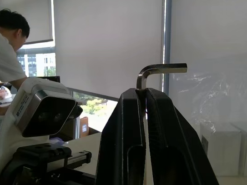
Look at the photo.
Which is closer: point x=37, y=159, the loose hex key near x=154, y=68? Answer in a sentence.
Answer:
Of the two, point x=37, y=159 and the loose hex key near x=154, y=68, the one nearest the camera is the loose hex key near x=154, y=68.
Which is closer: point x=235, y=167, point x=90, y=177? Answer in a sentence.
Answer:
Of the two, point x=235, y=167 and point x=90, y=177, the one nearest the camera is point x=90, y=177.
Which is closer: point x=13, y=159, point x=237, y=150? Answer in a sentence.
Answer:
Of the two, point x=13, y=159 and point x=237, y=150, the one nearest the camera is point x=13, y=159.
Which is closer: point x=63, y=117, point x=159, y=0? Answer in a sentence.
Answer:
Of the two, point x=63, y=117 and point x=159, y=0, the one nearest the camera is point x=63, y=117.
